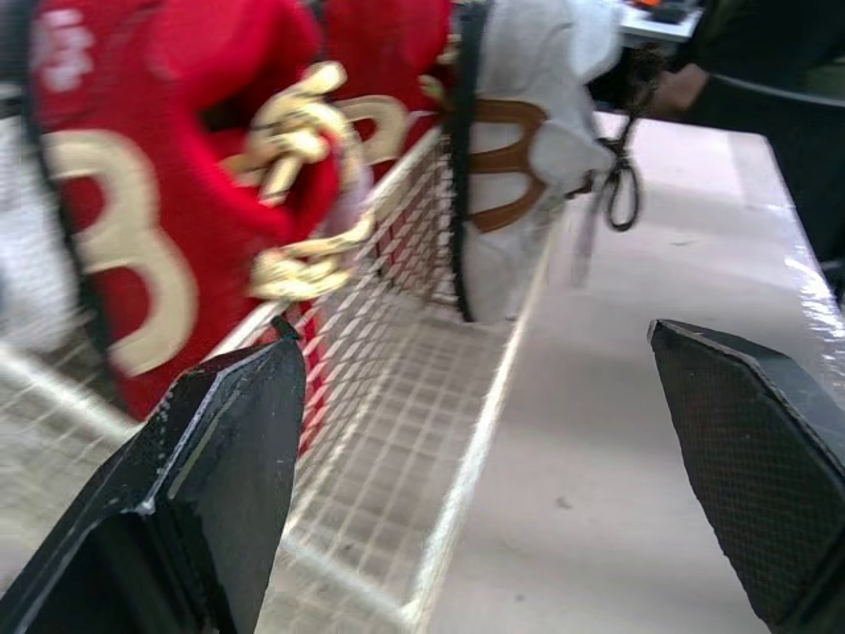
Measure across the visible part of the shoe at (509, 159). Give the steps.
Physical size ≈ 7.1 cm
Opposite edges: (452, 156), (610, 165)
Size in pixels = √((610 - 452)² + (165 - 156)²) = 158 px
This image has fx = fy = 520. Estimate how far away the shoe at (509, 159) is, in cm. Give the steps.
Depth = focal length · physical size / size in pixels = 520 · 7.1 / 158 = 23.4 cm
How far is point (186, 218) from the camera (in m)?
0.12
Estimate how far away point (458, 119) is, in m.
0.23
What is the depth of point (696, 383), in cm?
8.5
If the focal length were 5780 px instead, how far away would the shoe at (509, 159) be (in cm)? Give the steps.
Depth = focal length · physical size / size in pixels = 5780 · 7.1 / 158 = 259.7 cm
